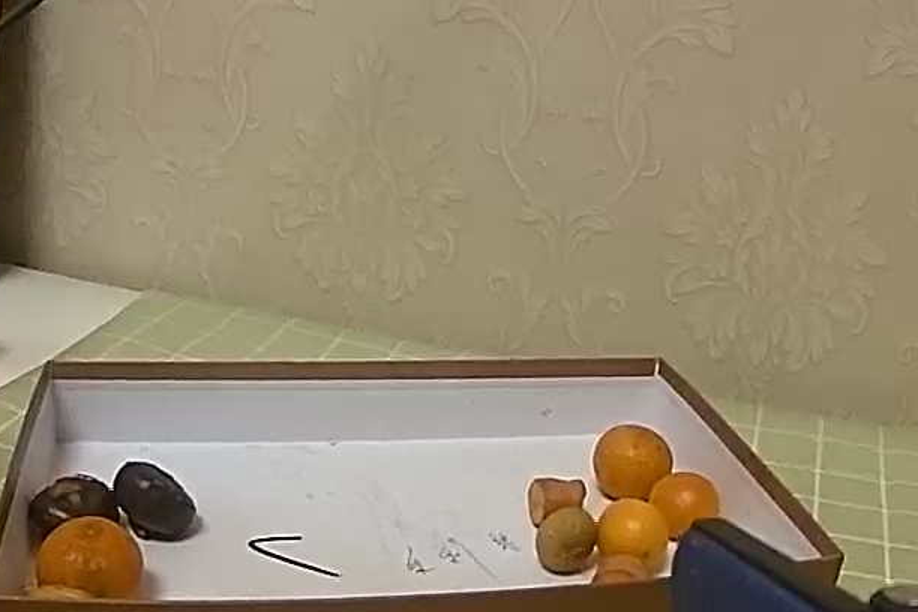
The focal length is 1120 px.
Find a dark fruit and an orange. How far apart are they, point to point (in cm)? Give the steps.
Dark fruit: at (162, 513), depth ≈ 46.5 cm
Orange: at (87, 554), depth ≈ 40.3 cm
Difference in the image plane ≈ 2.0 cm
Depth difference = 46.5 − 40.3 = 6.2 cm
Total distance = √(difference in the image plane² + depth difference²) = √(2.0² + 6.2²) = 6.5 cm
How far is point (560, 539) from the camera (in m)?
0.449
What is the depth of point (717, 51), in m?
0.604
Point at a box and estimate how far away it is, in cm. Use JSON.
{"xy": [387, 479], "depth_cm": 53.0}
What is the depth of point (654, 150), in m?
0.633
